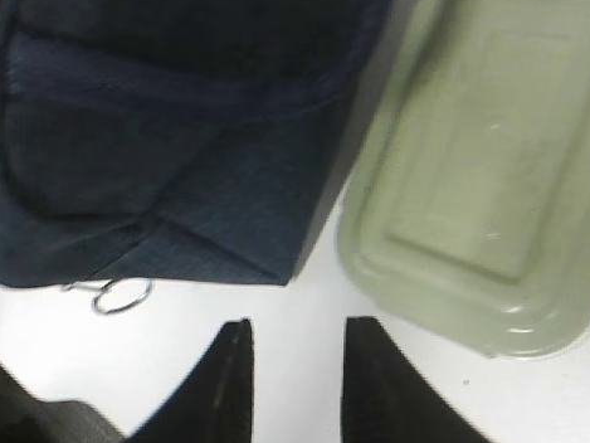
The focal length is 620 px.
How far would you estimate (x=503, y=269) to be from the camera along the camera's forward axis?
0.20 m

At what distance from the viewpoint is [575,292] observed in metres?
0.20

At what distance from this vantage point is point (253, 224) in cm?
27.0

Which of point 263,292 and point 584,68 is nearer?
point 584,68

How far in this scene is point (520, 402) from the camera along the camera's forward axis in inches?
10.00

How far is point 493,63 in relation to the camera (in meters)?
0.21

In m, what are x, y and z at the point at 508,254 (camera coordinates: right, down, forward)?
(0.071, 0.011, 0.205)

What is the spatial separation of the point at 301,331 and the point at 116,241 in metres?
0.12

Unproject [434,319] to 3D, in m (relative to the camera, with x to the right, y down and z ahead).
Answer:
(0.049, 0.034, 0.216)

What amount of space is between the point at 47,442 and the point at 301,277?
0.23m

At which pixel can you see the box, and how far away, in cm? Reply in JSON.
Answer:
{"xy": [512, 166], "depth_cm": 20.7}

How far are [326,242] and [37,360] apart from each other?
248 mm

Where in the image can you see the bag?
(150, 102)

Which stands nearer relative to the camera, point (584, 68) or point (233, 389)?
point (233, 389)

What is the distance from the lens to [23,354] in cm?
44.8

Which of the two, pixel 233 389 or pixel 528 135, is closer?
pixel 233 389

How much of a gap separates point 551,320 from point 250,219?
0.13 metres

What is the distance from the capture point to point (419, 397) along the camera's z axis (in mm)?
87

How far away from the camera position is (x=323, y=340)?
31.0 centimetres
